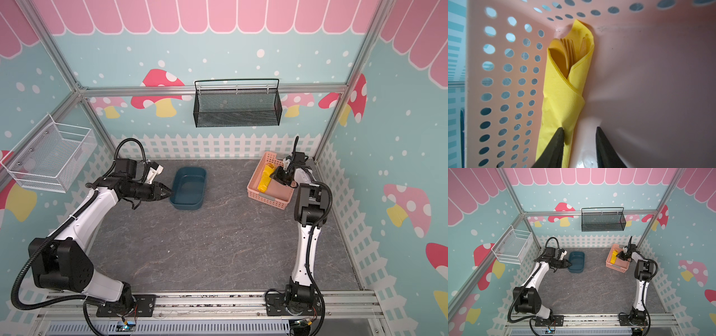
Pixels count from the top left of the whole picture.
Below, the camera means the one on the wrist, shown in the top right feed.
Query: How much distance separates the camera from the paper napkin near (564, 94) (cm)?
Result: 9.0
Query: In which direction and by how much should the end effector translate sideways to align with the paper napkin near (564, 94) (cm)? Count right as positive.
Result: -1.4
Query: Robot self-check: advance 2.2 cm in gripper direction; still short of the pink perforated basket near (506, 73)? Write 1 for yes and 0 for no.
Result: 1
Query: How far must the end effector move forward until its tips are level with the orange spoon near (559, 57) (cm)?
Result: 3.7
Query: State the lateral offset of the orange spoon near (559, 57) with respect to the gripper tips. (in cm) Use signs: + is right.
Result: -1.9
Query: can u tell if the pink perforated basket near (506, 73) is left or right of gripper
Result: left
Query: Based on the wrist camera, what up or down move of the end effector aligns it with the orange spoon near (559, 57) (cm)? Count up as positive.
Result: 6.4
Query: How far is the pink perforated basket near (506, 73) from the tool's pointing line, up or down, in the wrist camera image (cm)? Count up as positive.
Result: 4.7
